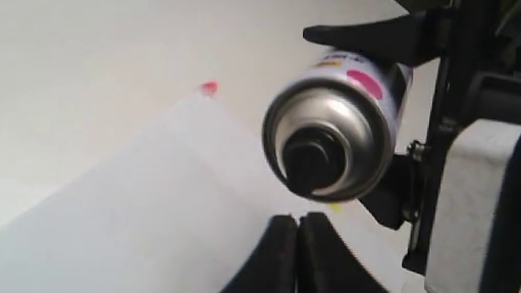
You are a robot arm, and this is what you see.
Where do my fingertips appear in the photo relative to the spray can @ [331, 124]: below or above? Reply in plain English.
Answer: In the photo, the fingertips are below the spray can @ [331, 124].
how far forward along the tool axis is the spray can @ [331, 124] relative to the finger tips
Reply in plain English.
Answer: Along where the gripper points, the separation between its tips and the spray can @ [331, 124] is 3.5 in.
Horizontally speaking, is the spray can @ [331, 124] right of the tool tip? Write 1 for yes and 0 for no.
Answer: 1
